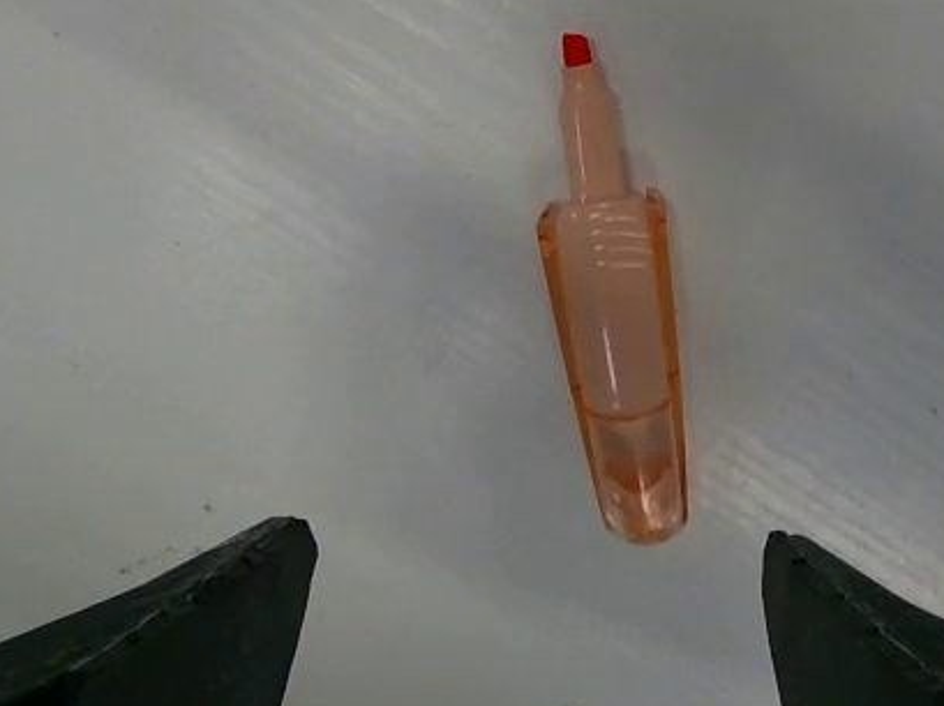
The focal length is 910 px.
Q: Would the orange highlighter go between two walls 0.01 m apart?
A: No.
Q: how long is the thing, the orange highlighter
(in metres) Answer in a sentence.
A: I'd guess 0.112 m.
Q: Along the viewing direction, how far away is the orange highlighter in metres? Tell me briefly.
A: Roughly 0.187 m from the viewpoint.
